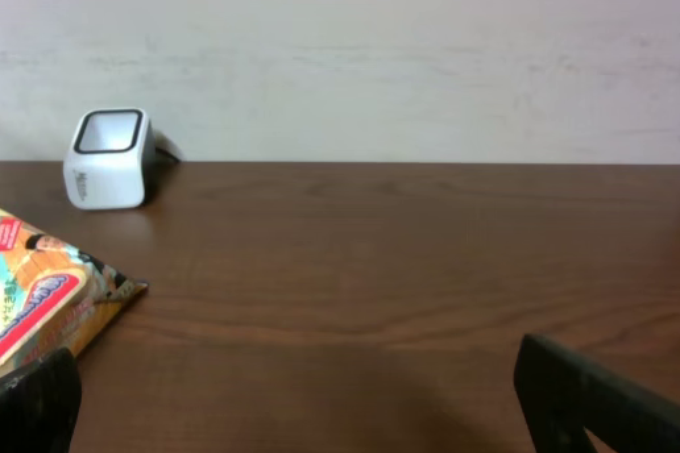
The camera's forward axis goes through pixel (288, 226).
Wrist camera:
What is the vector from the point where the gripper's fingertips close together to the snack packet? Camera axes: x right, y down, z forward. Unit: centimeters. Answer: -16.3, 1.1, 19.3
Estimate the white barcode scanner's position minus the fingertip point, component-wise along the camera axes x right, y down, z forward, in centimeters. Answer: -19.5, -10.7, 37.0
